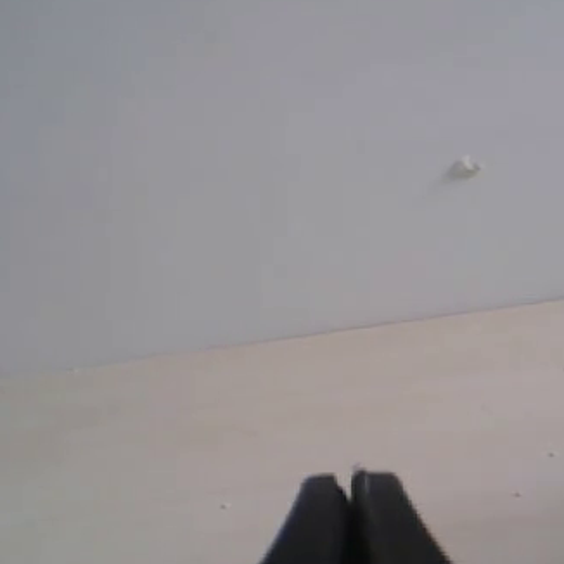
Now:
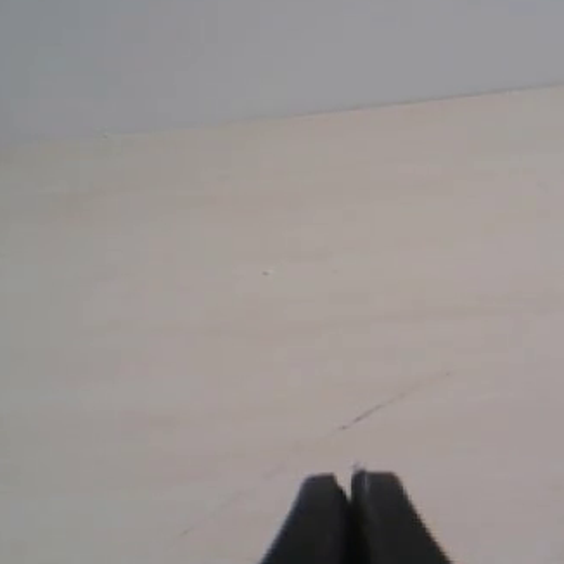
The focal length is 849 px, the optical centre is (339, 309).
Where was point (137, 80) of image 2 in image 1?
[102, 319]
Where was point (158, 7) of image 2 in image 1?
[123, 255]
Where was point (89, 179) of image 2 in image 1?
[51, 415]
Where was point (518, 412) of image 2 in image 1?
out of view
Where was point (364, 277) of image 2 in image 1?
hidden
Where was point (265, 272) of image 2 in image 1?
[222, 507]
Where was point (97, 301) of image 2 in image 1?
[55, 546]
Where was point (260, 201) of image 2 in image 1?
[218, 433]
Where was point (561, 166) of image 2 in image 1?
[501, 390]
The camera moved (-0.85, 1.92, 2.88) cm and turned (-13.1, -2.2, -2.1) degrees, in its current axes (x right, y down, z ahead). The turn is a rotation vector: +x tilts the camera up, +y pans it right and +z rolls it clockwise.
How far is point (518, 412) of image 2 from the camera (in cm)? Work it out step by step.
Same point in image 1: out of view, so can't triangulate
Depth by eye ≈ 38.2 cm
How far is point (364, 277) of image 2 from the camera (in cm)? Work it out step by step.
Same point in image 1: hidden, so can't triangulate
Depth by eye ≈ 48.3 cm
